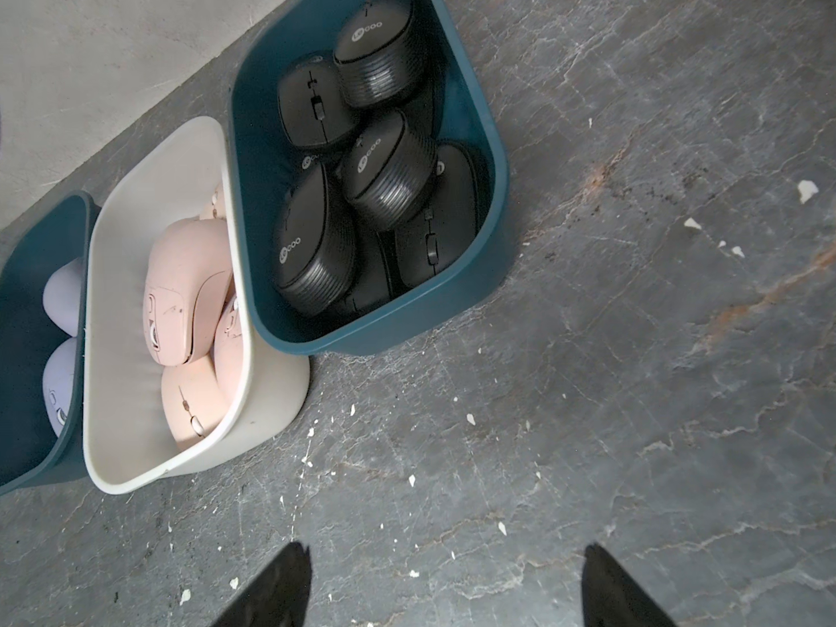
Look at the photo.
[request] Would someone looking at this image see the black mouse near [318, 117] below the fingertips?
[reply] No.
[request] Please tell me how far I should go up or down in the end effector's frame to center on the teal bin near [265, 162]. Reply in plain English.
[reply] The up/down move of the end effector in its own frame that lines it up with the teal bin near [265, 162] is 7.2 centimetres up.
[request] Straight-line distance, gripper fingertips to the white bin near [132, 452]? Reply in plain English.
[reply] The gap from the gripper tips to the white bin near [132, 452] is around 29.7 centimetres.
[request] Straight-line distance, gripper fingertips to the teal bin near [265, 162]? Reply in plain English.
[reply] The gap from the gripper tips to the teal bin near [265, 162] is around 29.1 centimetres.
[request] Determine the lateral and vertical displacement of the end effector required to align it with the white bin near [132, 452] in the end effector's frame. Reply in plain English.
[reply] The sideways and vertical offset from the gripper's axis to the white bin near [132, 452] is 23.2 centimetres to the left and 10.5 centimetres down.
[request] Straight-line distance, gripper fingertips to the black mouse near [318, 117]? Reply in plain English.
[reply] The gap from the gripper tips to the black mouse near [318, 117] is around 26.6 centimetres.
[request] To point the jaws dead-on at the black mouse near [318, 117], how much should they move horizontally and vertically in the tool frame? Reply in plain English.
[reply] To center the black mouse near [318, 117] on the tool axis, the gripper moves 9.0 centimetres to the left and 9.9 centimetres up.
